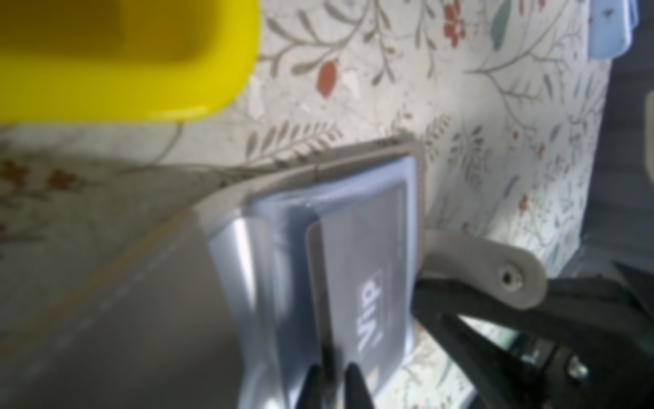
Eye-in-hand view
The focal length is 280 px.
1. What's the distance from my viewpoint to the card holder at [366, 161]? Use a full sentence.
From where the picture was taken, the card holder at [366, 161] is about 10.7 cm away.
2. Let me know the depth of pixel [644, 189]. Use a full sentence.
The distance from the camera to pixel [644, 189] is 38.0 cm.
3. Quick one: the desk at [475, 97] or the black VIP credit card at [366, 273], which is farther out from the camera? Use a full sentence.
Between the black VIP credit card at [366, 273] and the desk at [475, 97], the greater distance from the camera belongs to the desk.
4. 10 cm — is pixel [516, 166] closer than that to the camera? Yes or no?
No.
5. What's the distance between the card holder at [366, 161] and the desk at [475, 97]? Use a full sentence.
The actual distance between the card holder at [366, 161] and the desk at [475, 97] is close to 9.0 cm.
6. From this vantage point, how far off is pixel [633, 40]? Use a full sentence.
The distance from the camera to pixel [633, 40] is 36.2 cm.
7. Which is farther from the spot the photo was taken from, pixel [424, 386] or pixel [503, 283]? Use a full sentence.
Of the two, pixel [424, 386] and pixel [503, 283], the farther is pixel [424, 386].
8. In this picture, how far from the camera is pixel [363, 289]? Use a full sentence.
The depth of pixel [363, 289] is 10.1 cm.
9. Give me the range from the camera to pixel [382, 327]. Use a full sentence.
The range from the camera to pixel [382, 327] is 11.4 cm.
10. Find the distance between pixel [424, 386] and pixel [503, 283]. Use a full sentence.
A string stretched from pixel [424, 386] to pixel [503, 283] would measure 10.3 cm.
